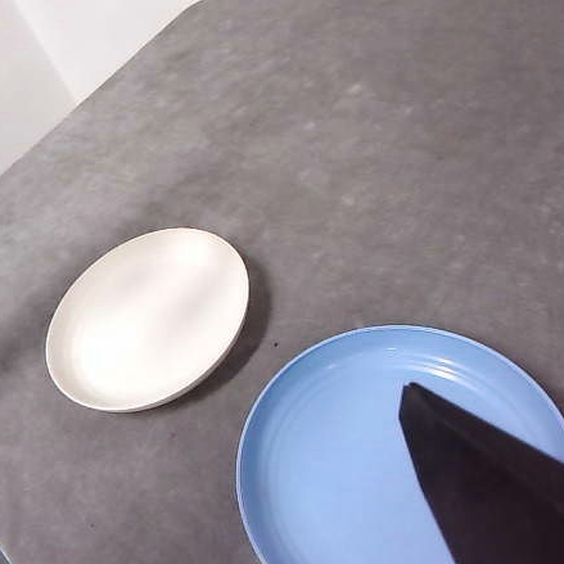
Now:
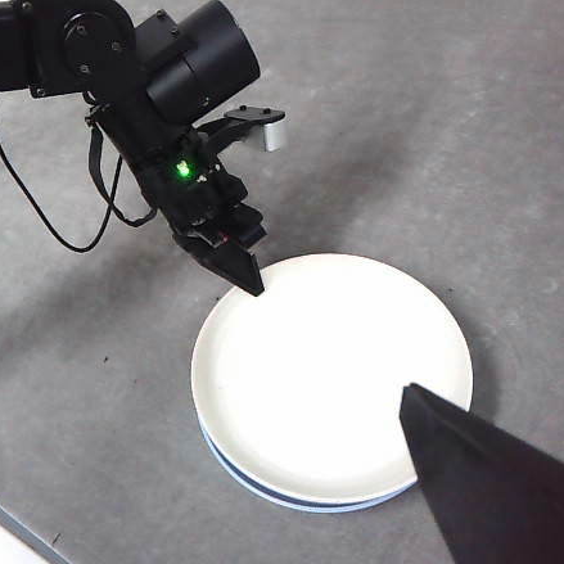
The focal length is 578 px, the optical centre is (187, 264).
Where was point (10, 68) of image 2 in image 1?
moved
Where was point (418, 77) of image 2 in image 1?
[539, 95]
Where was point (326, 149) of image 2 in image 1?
[419, 176]
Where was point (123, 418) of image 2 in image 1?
[153, 477]
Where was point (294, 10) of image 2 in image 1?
[392, 21]
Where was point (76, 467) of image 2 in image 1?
[95, 529]
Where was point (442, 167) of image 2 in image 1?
out of view
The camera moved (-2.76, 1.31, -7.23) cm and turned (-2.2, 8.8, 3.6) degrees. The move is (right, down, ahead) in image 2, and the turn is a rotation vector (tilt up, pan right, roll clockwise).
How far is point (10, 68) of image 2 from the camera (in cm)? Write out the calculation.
Match in image 1: it moved, so can't triangulate
Depth ≈ 34.0 cm
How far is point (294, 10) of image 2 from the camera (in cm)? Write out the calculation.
Match in image 1: (392, 21)
Lens distortion: small
Corrected for the turn = (392, 21) rotated by (2.2, -8.8, -3.6) degrees = (283, -5)
Disparity in y = -5 - 10 = -15 px
Pixels from centre = -5 - 264 = -269 px
Depth = (focal length × move down - pixels from centre × move ahead) / disparity = (578 × 1.31 - (-269) × (-7.23)) / (-15) = (757.18 - 1944.87) / (-15) = -1187.69 / (-15) = 79.2 cm
